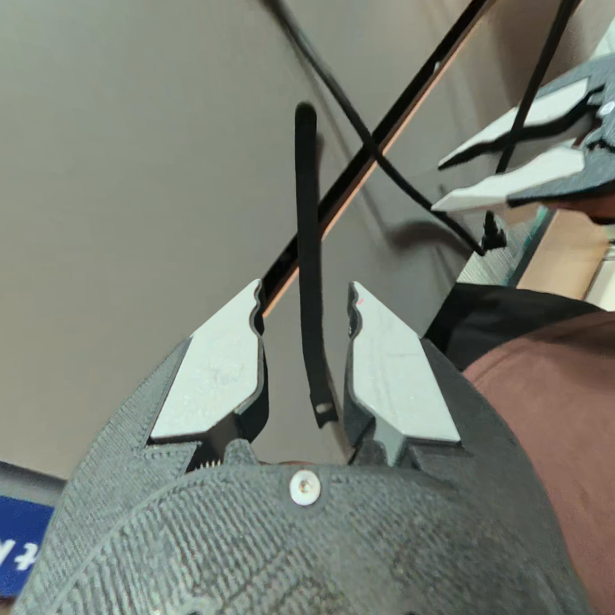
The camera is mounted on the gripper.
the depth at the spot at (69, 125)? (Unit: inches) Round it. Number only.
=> 6
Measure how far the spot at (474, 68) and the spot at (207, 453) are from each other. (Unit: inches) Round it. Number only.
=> 16
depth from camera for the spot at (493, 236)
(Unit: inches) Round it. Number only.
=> 12
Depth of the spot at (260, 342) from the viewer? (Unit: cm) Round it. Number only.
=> 9
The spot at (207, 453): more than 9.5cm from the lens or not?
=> No
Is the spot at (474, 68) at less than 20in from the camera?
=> Yes
